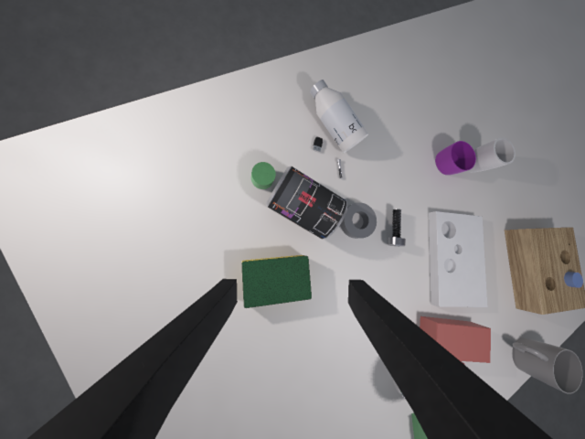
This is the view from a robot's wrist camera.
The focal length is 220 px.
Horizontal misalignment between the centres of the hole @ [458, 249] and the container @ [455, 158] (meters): 0.18
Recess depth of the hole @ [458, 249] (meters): 0.01
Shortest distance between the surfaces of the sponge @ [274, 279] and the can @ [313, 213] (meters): 0.03
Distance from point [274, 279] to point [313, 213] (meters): 0.11
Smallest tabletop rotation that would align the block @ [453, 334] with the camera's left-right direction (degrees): 9
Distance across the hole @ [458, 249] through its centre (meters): 0.02
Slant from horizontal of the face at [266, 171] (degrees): 0
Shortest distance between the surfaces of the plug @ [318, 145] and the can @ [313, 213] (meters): 0.07
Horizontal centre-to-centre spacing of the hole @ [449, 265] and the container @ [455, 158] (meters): 0.22
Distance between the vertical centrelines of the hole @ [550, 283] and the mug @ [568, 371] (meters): 0.15
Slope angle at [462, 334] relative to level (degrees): 0
